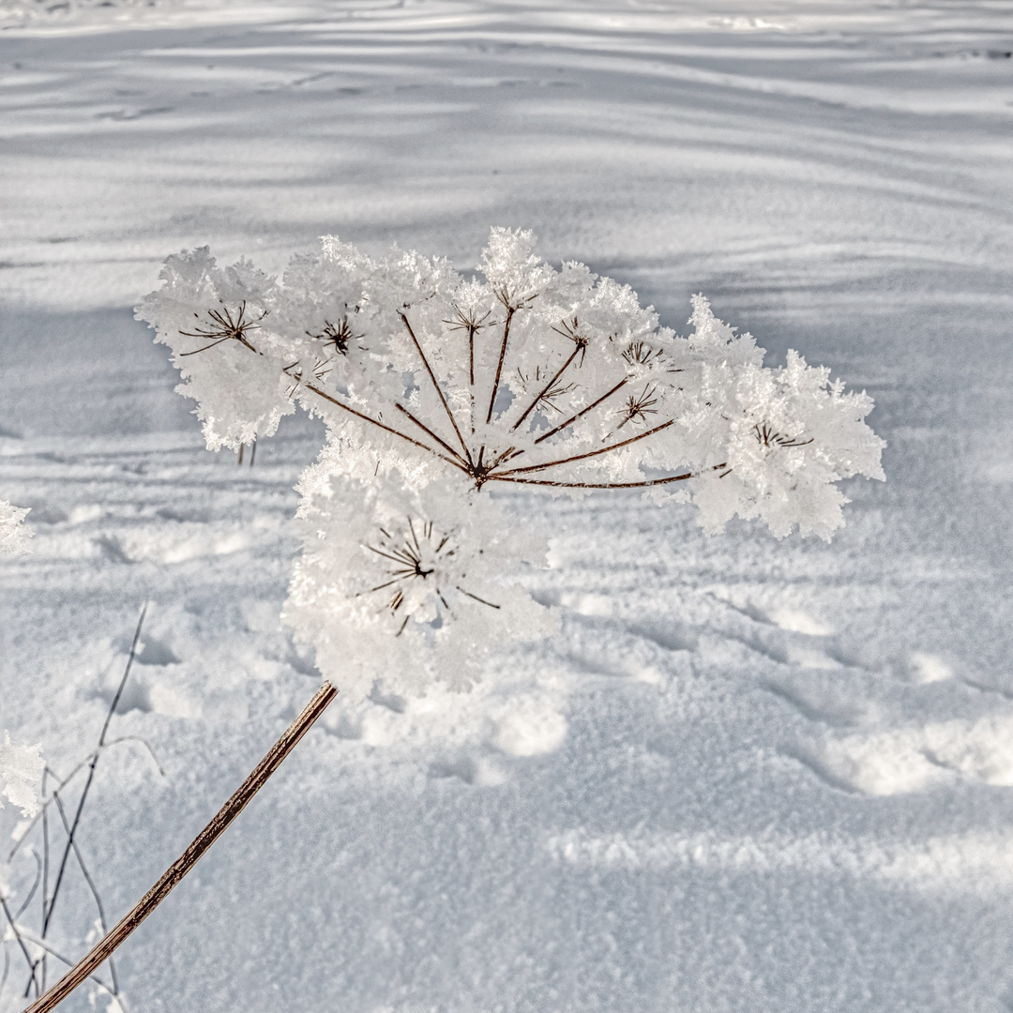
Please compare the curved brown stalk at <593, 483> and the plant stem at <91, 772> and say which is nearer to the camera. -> curved brown stalk
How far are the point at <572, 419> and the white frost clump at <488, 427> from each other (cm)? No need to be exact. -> 3
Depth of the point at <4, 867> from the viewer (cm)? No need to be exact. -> 54
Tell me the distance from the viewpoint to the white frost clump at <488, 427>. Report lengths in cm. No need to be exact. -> 29
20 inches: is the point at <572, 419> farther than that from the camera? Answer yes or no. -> No.
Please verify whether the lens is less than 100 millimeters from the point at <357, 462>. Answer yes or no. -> No.
